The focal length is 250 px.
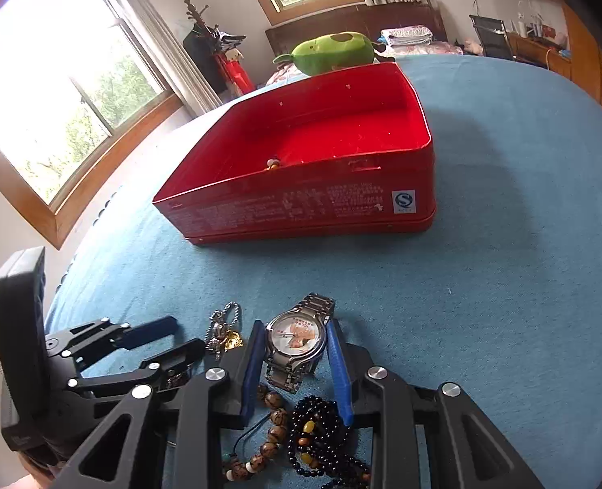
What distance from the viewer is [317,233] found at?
19.3cm

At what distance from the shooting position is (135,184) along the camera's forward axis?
0.550 meters

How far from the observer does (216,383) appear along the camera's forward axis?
68mm

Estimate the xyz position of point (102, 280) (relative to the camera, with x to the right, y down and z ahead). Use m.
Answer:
(-0.328, 0.053, 0.313)

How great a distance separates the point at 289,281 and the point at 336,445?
116 mm

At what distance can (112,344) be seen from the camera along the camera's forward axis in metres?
0.144

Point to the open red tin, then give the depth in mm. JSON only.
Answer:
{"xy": [295, 213], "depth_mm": 179}

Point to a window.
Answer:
(52, 107)

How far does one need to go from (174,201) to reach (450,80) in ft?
1.475

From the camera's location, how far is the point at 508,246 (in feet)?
0.423

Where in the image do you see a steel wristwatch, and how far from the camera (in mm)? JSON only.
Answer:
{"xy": [295, 343], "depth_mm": 113}

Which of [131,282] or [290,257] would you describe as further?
[131,282]

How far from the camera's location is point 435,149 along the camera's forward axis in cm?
21.0

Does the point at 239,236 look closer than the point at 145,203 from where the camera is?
Yes

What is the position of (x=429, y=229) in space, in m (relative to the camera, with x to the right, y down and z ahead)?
(0.092, -0.012, 0.163)

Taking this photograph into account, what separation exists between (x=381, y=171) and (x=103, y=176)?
5.249 feet

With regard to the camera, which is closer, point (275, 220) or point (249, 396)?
point (249, 396)

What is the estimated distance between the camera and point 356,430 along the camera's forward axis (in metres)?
0.104

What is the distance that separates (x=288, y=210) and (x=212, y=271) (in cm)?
9.5

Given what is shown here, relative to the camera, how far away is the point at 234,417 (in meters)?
0.060
